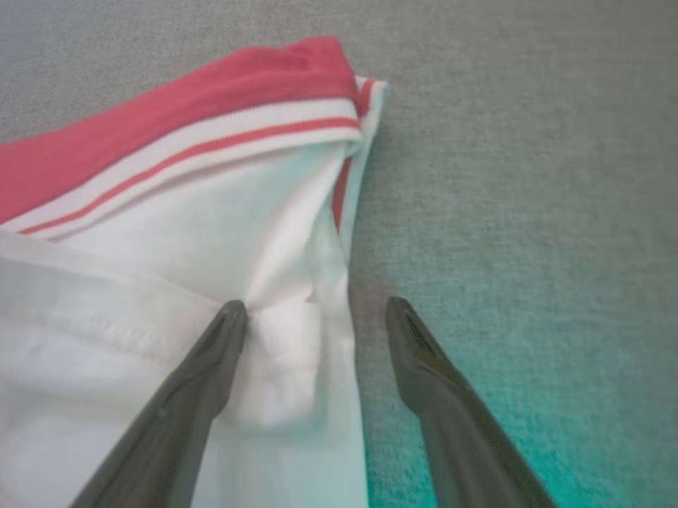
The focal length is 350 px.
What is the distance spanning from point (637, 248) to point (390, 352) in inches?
2.93

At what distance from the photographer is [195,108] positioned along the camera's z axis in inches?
4.29

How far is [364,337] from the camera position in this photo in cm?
9.7

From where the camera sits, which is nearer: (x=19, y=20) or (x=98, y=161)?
(x=98, y=161)

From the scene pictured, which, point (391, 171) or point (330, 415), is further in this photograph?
point (391, 171)

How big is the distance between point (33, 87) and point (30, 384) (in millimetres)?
155

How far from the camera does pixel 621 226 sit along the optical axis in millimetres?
104

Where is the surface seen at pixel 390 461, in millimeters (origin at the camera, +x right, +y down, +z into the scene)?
(13, 53, 86)

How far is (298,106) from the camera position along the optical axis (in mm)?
105

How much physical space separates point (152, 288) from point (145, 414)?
0.139 ft

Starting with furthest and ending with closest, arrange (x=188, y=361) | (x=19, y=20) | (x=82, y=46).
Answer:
(x=19, y=20), (x=82, y=46), (x=188, y=361)

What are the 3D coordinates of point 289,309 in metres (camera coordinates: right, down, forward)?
(-0.013, 0.015, 0.094)

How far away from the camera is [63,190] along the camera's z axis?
0.12 metres

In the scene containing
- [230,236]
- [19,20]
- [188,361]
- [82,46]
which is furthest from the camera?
[19,20]

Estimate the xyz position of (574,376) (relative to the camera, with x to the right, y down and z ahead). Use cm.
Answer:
(6.0, 3.1, 9.0)

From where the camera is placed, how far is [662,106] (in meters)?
0.12

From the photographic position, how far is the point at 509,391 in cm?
9.0

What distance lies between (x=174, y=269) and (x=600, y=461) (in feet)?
0.40

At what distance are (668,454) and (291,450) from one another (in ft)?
0.30

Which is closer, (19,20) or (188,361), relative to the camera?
(188,361)

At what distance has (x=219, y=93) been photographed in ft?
0.35

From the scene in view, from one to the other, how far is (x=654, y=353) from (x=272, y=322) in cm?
9.9

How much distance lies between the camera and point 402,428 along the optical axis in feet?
0.29
